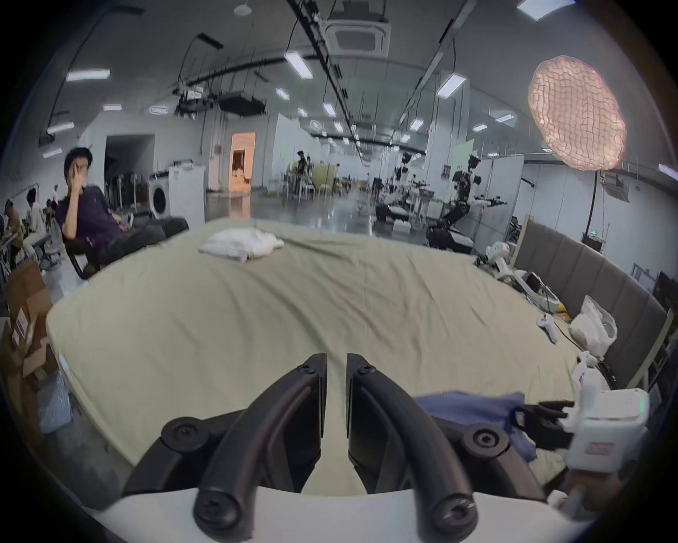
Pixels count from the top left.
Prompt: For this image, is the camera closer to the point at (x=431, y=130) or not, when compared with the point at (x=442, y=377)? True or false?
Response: false

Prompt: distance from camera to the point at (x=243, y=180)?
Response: 6.26 m

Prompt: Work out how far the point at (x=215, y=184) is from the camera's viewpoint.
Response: 5.76 m

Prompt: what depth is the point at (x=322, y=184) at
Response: 6.39 m

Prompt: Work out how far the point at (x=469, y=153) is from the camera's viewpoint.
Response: 2.76 m

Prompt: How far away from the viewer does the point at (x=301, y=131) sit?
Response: 6.15 m

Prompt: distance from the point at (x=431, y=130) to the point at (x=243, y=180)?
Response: 6.51 m

